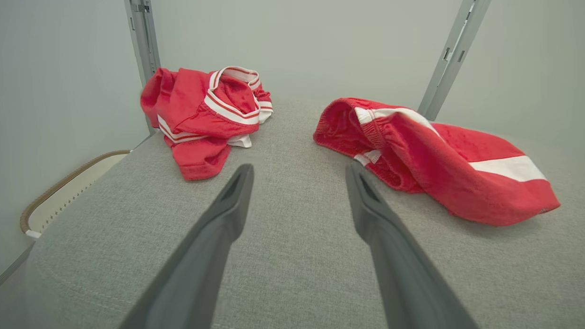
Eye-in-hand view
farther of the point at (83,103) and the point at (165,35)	The point at (165,35)
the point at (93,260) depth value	20.4cm
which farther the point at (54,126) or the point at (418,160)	The point at (54,126)
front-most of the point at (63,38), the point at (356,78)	The point at (63,38)
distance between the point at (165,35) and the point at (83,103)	40.3cm
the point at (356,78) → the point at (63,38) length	78.3cm
